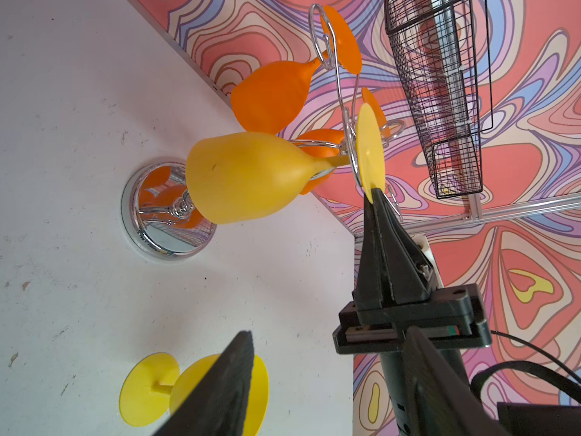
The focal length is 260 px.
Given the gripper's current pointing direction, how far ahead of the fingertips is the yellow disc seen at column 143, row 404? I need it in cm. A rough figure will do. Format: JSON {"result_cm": 13}
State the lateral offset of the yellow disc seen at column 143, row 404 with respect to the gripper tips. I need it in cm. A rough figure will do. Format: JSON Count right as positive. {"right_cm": -23}
